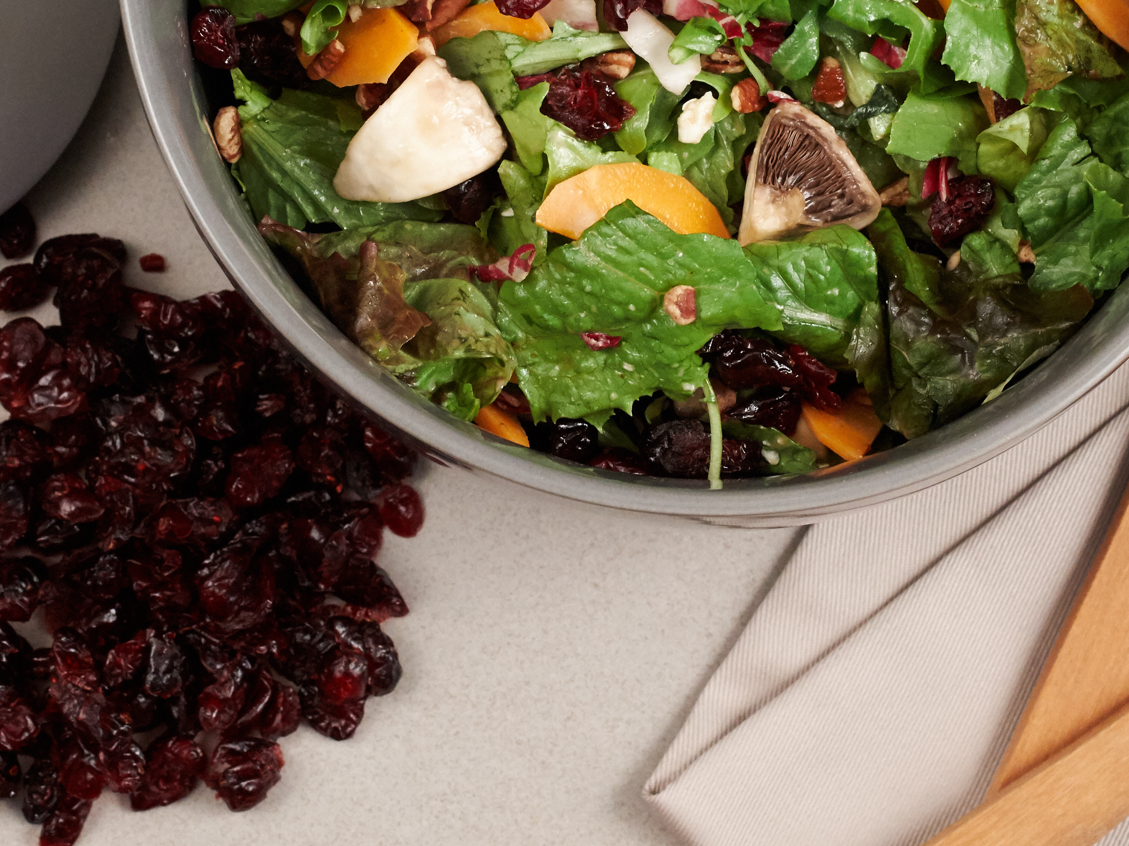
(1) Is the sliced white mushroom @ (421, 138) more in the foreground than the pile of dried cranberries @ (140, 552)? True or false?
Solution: true
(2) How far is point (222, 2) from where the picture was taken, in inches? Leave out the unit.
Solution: 14.9
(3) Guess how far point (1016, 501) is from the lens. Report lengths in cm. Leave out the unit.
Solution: 45.9
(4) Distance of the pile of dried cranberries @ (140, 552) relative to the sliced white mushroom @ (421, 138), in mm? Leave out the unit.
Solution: 164
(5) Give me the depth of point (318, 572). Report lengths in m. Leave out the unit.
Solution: 0.464
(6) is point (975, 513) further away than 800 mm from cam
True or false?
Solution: false
